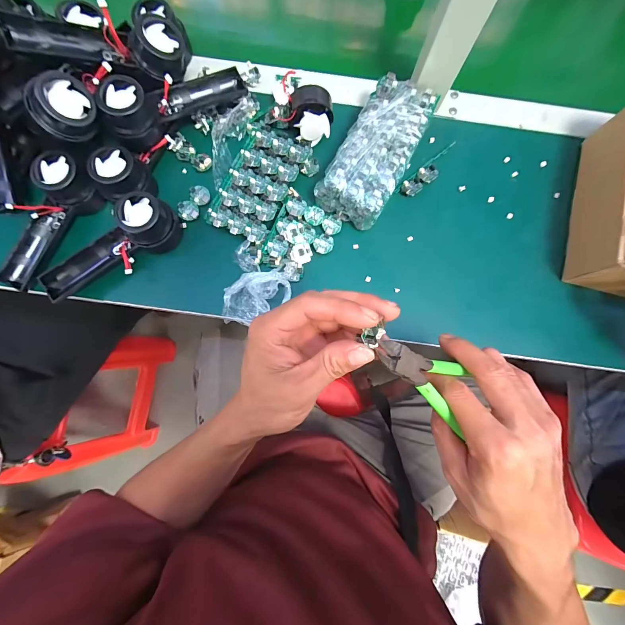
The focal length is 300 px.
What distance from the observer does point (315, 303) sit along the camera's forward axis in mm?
199

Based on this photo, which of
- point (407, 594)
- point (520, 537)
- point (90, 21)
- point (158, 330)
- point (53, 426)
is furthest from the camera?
point (158, 330)

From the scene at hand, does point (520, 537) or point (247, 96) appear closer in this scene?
point (520, 537)

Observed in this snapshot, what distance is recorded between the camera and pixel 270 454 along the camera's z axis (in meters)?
0.42

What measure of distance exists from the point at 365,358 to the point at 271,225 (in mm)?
221

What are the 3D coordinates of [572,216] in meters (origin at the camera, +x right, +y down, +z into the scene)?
(0.344, -0.128, 0.404)

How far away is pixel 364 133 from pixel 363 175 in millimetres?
49

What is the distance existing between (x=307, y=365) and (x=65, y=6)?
1.539ft

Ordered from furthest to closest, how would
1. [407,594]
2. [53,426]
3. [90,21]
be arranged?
[53,426] → [90,21] → [407,594]

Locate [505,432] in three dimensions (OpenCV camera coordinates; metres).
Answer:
(0.125, 0.077, 0.197)

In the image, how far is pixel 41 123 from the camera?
310 millimetres

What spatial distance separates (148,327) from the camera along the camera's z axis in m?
1.03

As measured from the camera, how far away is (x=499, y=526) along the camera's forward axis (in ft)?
0.68

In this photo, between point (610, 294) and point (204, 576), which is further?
point (610, 294)

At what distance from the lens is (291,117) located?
36.5 cm

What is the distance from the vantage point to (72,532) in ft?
0.81

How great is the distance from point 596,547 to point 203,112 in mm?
973

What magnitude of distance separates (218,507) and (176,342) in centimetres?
84.5

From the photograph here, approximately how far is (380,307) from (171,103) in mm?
356

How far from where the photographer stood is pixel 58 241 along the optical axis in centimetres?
36.6

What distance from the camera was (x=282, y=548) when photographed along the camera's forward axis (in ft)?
0.82

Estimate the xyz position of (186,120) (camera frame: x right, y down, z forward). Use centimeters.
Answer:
(-15.7, -24.0, 38.0)

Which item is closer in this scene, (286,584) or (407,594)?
(286,584)
